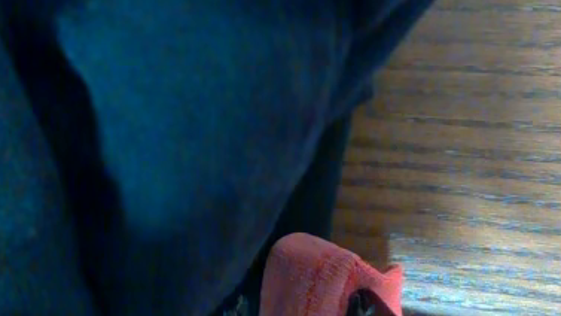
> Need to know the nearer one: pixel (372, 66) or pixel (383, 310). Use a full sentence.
Between pixel (372, 66) and pixel (383, 310), the one closer to the camera is pixel (383, 310).
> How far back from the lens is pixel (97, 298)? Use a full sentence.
The camera sees pixel (97, 298) at a depth of 6.6 centimetres.
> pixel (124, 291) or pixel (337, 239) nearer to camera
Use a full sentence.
From the camera's viewpoint, the closer of pixel (124, 291) and pixel (337, 239) is pixel (124, 291).
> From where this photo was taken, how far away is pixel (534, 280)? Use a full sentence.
From where the picture was taken, pixel (534, 280) is about 10.9 centimetres away.
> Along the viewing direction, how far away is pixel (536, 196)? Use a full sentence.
From the lens, pixel (536, 196) is about 10.7 centimetres away.
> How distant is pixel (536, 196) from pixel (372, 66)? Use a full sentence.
The vector from pixel (372, 66) to pixel (536, 196) has a length of 4.7 centimetres.
